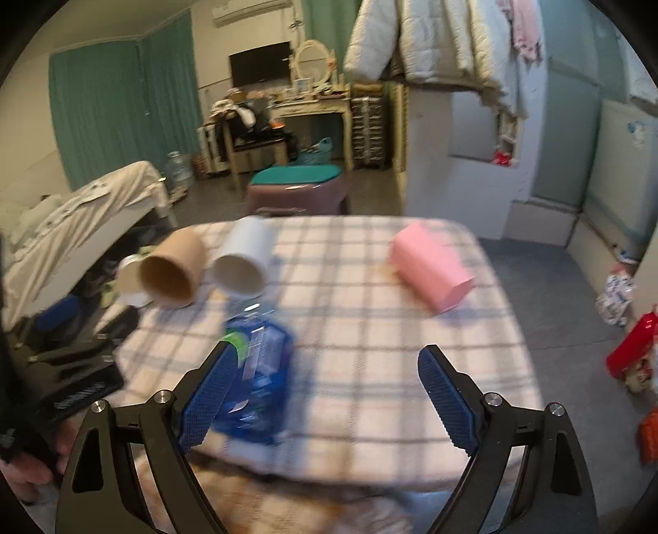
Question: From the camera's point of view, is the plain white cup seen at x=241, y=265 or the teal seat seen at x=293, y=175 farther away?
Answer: teal seat

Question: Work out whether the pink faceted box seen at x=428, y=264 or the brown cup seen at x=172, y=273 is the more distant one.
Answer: brown cup

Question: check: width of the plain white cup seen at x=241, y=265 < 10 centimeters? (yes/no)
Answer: yes

